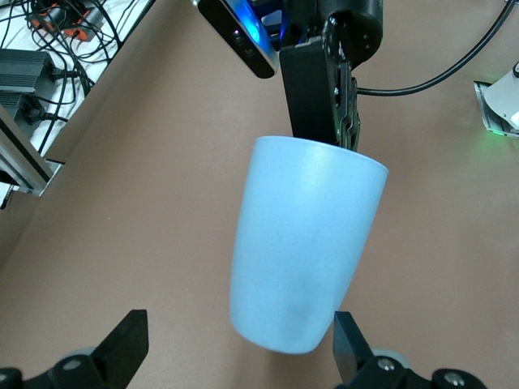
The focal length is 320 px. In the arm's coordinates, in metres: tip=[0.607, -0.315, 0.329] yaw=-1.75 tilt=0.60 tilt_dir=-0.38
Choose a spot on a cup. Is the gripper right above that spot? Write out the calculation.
Cup: pixel (312, 194)
Going straight down, the gripper lands at: (240, 320)
Gap right in the image ~ 0.031 m
Gap up in the image ~ 0.050 m
Image right, in the arm's axes = (cos(yaw), sin(yaw)) = (cos(-1.75), sin(-1.75)) = (-0.178, -0.984)
Image up, in the arm's axes = (-sin(yaw), cos(yaw)) = (0.984, -0.178)
Move = gap right * image right + gap up * image up = 0.031 * (-0.178, -0.984) + 0.050 * (0.984, -0.178) = (0.044, -0.039) m
New position = tip + move = (0.607, -0.315) + (0.044, -0.039) = (0.651, -0.354) m
Length of the move = sqrt(0.044**2 + (-0.039)**2) = 0.059 m
Lined up (within 0.02 m)? 0.059 >= 0.02, so no
